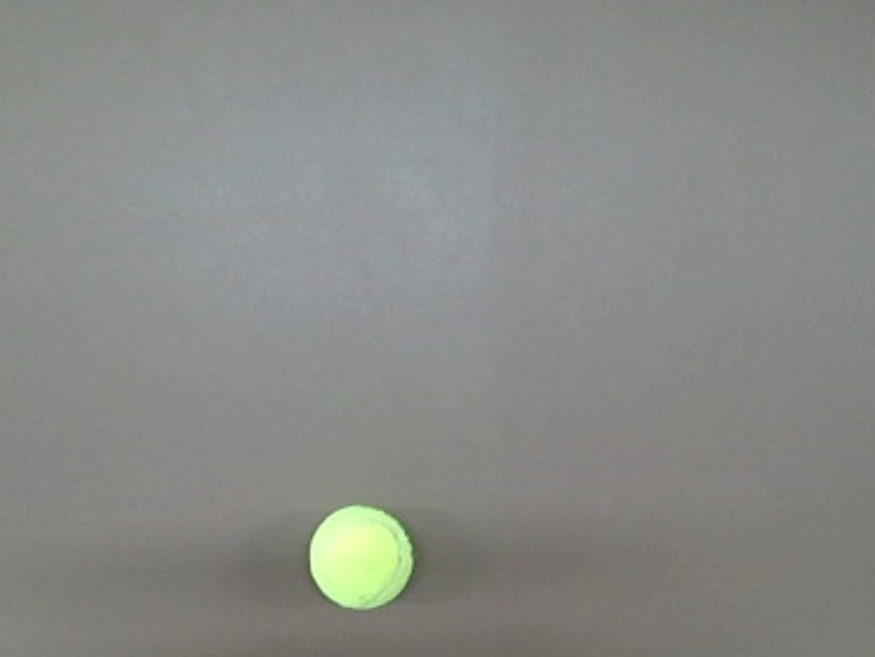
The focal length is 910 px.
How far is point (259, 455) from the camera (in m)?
0.610
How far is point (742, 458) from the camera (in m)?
0.614
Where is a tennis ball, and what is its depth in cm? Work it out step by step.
Pixel: (361, 556)
Endpoints: (309, 558), (415, 558)
Size in the image = 415 - 309 = 106 px
Actual size ≈ 6.7 cm
Distance = focal length * actual size / size in the image = 910 * 6.7 / 106 = 57.5 cm
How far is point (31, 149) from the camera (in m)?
0.583
